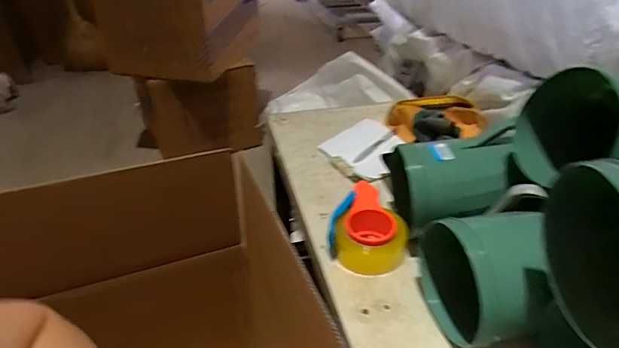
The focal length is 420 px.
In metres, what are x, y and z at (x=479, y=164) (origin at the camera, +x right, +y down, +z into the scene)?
(0.258, -0.014, 0.641)

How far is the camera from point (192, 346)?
3.800 ft

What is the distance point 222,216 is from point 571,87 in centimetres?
96.4

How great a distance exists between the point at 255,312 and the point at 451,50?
0.904m

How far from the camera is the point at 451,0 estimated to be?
1.096m

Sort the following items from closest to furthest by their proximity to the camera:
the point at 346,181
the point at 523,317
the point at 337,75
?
the point at 523,317, the point at 346,181, the point at 337,75

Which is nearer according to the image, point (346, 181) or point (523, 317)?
point (523, 317)

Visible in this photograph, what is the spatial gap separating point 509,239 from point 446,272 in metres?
0.089

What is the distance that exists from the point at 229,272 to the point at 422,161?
62.7 centimetres

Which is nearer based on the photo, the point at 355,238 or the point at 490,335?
the point at 490,335

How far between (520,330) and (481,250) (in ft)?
0.324

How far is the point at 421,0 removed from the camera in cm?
125.1

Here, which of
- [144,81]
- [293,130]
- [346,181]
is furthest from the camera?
[144,81]

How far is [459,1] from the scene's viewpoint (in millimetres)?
1048

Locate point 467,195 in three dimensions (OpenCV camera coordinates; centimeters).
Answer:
(24.0, 3.3, 64.2)

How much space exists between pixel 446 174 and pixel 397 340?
25.4 cm

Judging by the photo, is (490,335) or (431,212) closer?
(490,335)

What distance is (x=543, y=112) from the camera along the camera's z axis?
57.9 cm

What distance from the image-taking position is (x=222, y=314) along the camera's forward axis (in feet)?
3.754

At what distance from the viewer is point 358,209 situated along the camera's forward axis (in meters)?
0.729

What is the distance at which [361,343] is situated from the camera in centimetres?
56.0

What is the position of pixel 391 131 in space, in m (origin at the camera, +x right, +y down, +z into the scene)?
(0.193, -0.100, 0.991)

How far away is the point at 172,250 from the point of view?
132.7cm
